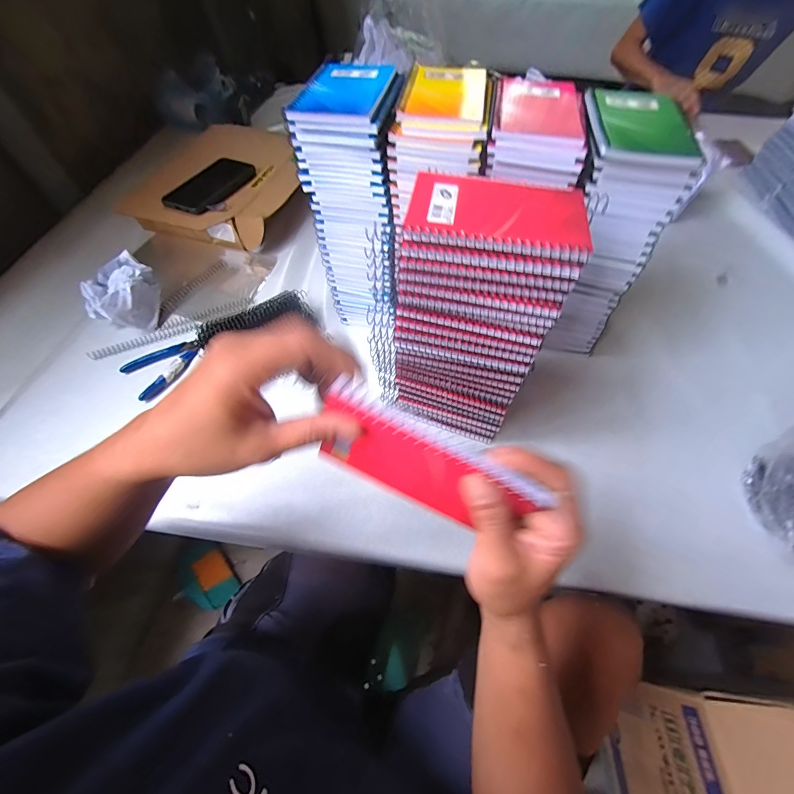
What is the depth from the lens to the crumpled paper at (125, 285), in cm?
52.9
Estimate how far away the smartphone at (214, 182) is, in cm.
64.6
